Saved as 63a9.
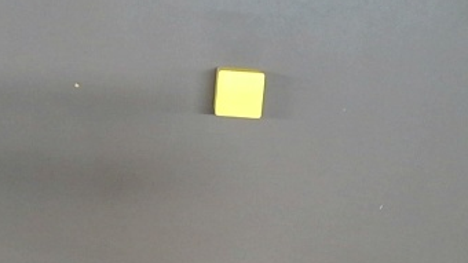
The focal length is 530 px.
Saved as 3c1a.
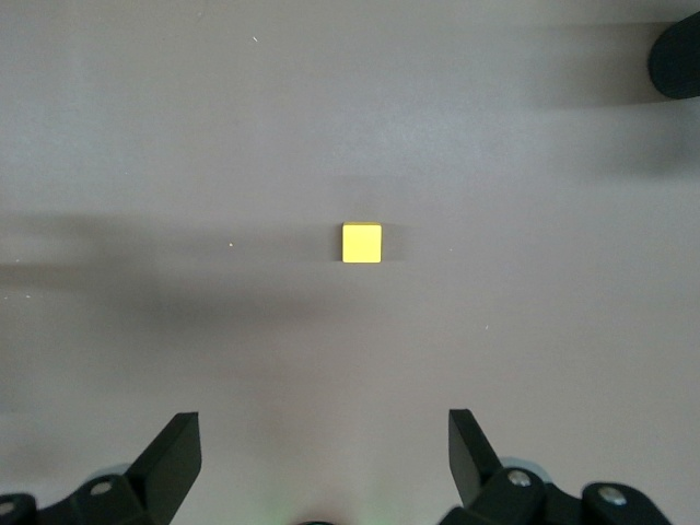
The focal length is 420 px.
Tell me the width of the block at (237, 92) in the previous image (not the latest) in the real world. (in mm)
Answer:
51mm.
